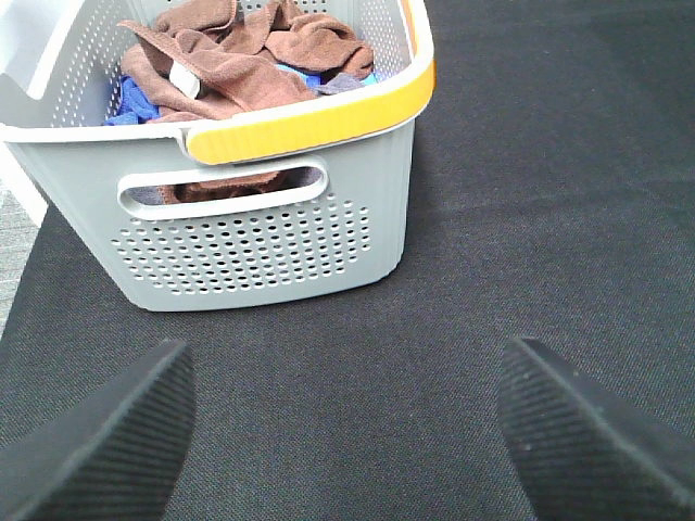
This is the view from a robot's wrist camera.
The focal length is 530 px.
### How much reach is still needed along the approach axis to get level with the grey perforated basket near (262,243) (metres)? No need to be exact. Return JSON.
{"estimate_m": 0.24}

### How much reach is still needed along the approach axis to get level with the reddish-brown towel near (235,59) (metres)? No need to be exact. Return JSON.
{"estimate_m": 0.36}

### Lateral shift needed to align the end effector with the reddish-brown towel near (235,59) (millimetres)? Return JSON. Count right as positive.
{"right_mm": -85}

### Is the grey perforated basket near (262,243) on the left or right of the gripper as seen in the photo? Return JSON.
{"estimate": "left"}

